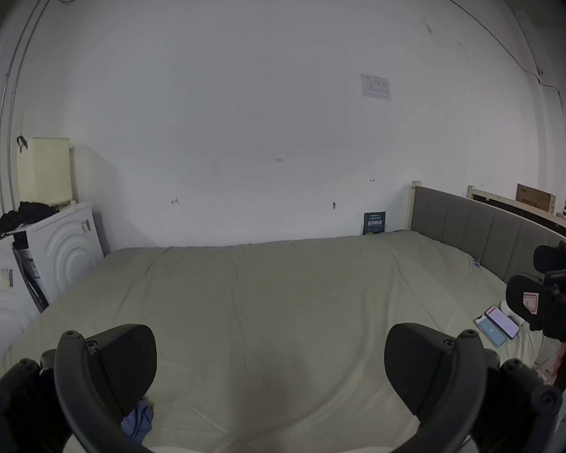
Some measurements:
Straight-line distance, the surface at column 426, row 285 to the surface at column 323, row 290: forty-two centimetres.
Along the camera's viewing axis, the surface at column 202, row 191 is one hundred twelve centimetres out.
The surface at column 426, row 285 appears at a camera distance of sixty-six centimetres.
